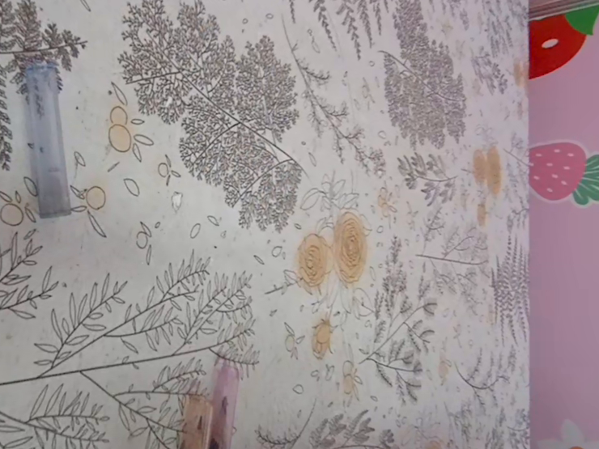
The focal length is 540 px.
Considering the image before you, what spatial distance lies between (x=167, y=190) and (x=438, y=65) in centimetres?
30.1

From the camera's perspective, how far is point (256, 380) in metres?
0.25

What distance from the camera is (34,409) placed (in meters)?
0.16

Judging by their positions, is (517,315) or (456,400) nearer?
(456,400)

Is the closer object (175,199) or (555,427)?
(175,199)

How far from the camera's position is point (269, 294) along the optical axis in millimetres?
263

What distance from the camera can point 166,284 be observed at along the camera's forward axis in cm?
20.6

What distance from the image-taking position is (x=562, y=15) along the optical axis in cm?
72.1

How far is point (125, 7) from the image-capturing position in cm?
18.8

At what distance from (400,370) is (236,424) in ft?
0.53

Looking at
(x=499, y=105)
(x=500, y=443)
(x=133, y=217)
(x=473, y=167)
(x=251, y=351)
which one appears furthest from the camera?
(x=499, y=105)

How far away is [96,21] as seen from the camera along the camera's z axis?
0.579 ft

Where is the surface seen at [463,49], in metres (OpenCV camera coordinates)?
(0.128, -0.137, 0.494)

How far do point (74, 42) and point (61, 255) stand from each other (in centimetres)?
6.8

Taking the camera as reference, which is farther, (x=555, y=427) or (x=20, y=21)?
(x=555, y=427)

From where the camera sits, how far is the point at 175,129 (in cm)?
21.0

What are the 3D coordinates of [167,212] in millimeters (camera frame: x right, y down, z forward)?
(-52, -4, 207)

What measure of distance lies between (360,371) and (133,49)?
0.22m

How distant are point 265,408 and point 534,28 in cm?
62.9

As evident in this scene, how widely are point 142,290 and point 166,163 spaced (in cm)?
4.7

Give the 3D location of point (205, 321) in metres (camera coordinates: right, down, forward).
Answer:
(-0.040, 0.037, 0.225)

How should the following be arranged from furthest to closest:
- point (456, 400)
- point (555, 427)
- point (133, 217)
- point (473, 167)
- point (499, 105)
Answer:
point (555, 427)
point (499, 105)
point (473, 167)
point (456, 400)
point (133, 217)

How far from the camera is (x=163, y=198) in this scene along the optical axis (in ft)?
0.67
